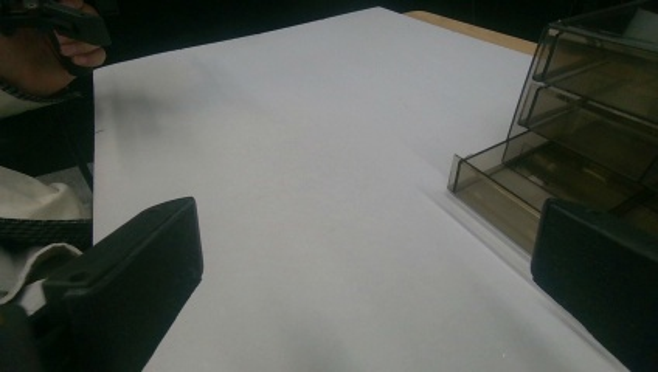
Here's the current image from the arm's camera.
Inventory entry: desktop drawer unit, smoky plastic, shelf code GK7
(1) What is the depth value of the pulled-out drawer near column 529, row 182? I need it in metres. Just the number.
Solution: 0.239
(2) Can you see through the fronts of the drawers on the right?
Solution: Yes, they're see-through.
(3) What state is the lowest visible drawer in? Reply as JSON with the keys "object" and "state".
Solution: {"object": "lowest visible drawer", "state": "open"}
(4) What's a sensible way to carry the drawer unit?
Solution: Keep it level and support its base.
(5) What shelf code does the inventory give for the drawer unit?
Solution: GK7
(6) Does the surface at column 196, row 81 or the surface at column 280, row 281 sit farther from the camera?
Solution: surface at column 196, row 81
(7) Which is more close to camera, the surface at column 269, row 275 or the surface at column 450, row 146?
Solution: surface at column 269, row 275
